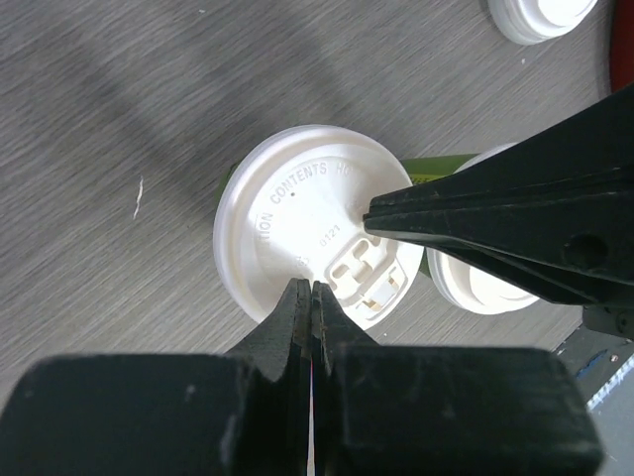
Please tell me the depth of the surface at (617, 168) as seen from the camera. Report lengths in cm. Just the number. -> 8.3
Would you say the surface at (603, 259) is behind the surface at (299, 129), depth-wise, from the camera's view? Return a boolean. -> False
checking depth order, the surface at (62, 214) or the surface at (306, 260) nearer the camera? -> surface at (306, 260)
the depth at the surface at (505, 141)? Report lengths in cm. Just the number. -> 32.5
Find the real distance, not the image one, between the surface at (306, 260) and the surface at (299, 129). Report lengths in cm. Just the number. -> 5.0
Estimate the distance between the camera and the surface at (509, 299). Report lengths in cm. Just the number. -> 19.7
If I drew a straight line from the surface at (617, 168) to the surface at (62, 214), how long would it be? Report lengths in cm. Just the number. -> 24.7
